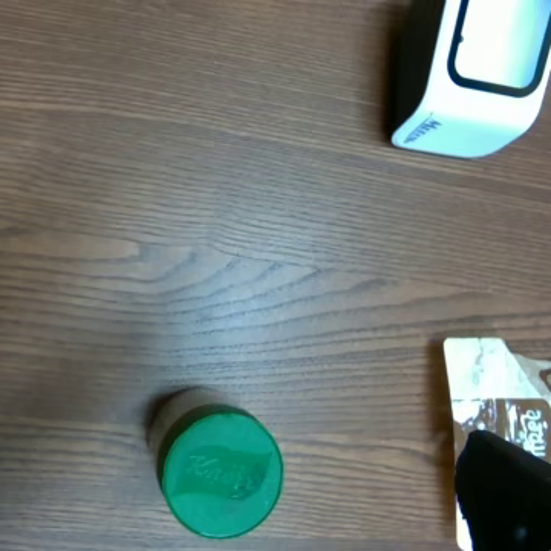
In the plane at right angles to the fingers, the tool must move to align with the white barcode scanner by seven inches right and three inches up.
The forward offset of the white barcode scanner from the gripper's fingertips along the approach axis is eleven inches.
